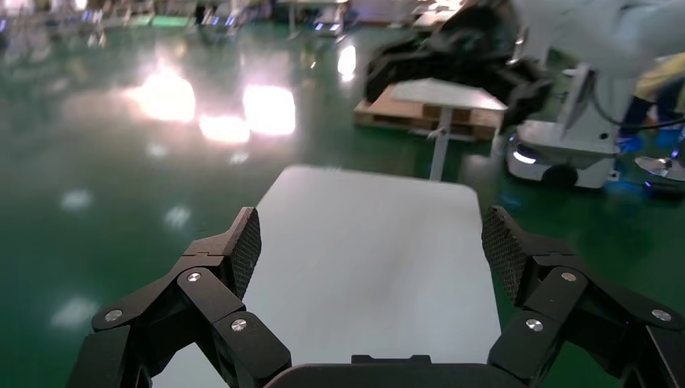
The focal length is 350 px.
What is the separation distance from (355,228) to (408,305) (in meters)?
0.24

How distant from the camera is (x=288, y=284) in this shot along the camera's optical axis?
70.3 centimetres

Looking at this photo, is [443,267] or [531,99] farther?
[443,267]

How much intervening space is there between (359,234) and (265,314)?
30.2 centimetres

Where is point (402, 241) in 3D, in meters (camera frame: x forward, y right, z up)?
(0.841, 0.142, -0.103)

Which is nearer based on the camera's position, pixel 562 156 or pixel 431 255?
pixel 431 255

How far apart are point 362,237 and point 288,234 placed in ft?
0.57

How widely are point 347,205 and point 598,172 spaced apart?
1.97 m

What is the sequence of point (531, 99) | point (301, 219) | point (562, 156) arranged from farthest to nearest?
point (562, 156) > point (301, 219) > point (531, 99)

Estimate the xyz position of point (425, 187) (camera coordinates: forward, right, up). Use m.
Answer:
(1.040, 0.242, 0.031)

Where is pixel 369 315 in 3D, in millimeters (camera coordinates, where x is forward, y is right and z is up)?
(657, 49, -220)

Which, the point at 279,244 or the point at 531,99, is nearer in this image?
the point at 531,99

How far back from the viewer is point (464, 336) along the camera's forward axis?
63.4 centimetres

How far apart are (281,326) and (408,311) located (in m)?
0.24

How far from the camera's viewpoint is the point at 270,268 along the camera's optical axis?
732 millimetres

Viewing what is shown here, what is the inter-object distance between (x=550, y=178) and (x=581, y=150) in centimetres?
23.1

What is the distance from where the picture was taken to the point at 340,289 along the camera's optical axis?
0.70m

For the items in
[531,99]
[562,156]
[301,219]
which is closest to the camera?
[531,99]

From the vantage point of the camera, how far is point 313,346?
0.59 m

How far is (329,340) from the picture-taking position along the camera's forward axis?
60.6cm

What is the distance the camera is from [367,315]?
657 millimetres

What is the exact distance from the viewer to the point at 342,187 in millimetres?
1003

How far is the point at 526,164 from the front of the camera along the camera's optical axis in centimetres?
227.2
